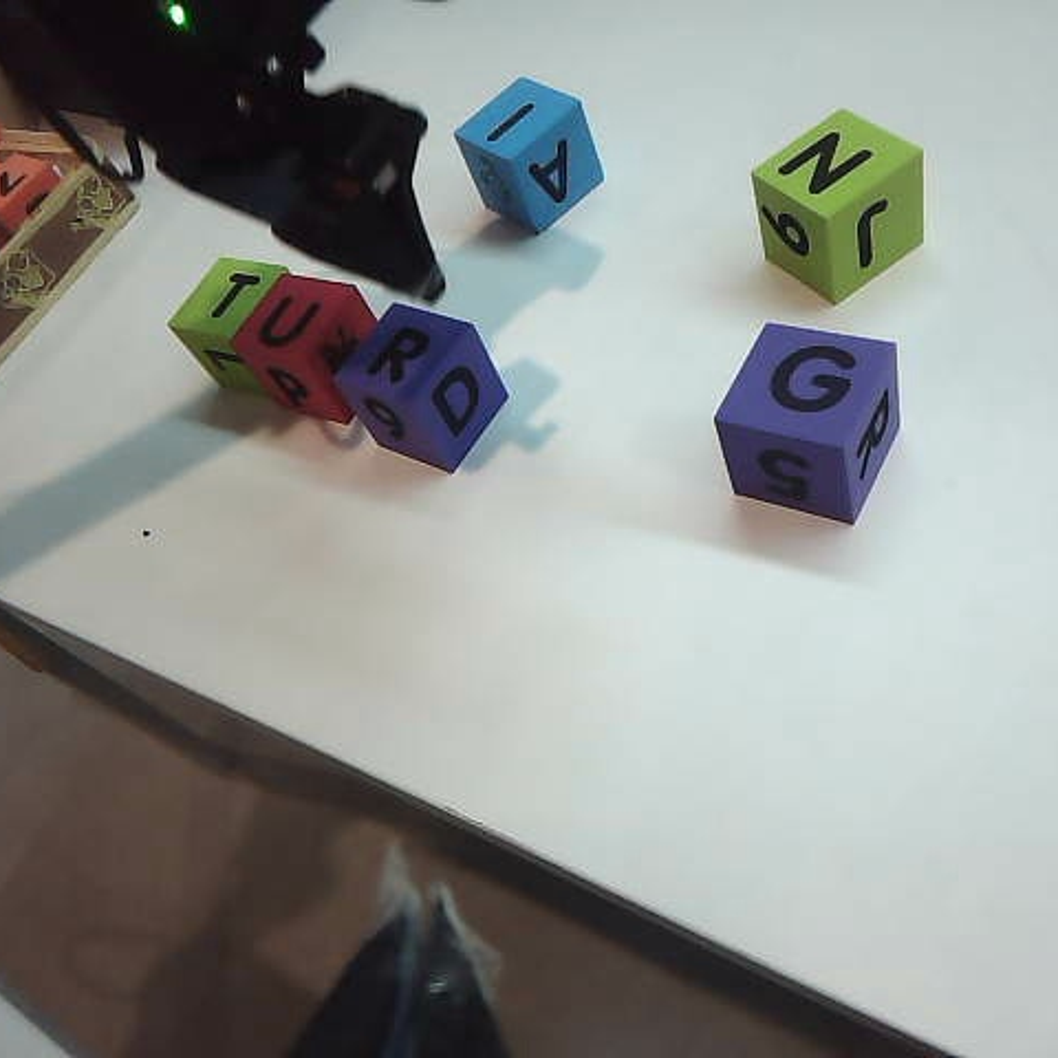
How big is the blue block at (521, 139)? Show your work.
True size ~ 6.9 cm
Edge pixels: (489, 101), (575, 202)
Size in the image = sqrt((575 - 489)**2 + (202 - 101)**2) = 133 px
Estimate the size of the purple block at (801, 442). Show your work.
True size ~ 6.9 cm
Edge pixels: (786, 506), (829, 333)
Size in the image = sqrt((829 - 786)**2 + (506 - 333)**2) = 178 px
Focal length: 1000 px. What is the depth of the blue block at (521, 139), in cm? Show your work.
Distance from the camera = focal length * true size / size in the image = 1000 * 6.9 / 133 = 51.9 cm
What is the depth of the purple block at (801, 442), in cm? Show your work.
Distance from the camera = focal length * true size / size in the image = 1000 * 6.9 / 178 = 38.8 cm
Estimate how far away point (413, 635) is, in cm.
43.2
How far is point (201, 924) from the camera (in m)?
1.251
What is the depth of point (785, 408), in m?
0.369
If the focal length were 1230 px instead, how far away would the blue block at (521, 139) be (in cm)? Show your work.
Distance from the camera = focal length * true size / size in the image = 1230 * 6.9 / 133 = 63.8 cm
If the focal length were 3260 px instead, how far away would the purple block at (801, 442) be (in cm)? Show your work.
Distance from the camera = focal length * true size / size in the image = 3260 * 6.9 / 178 = 126.4 cm
